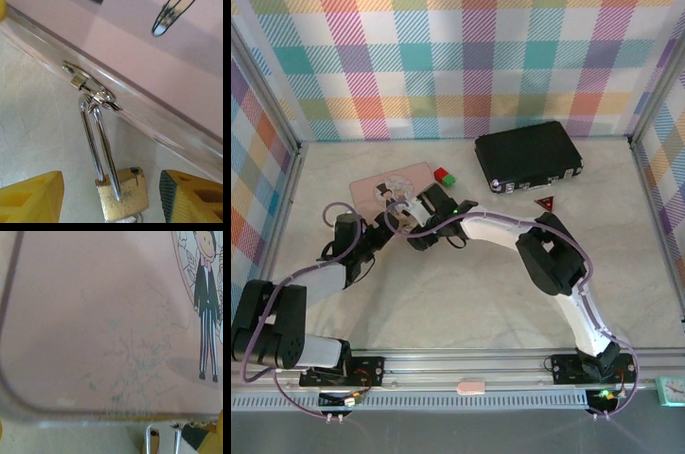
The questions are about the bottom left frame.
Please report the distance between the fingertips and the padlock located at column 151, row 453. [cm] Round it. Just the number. 11
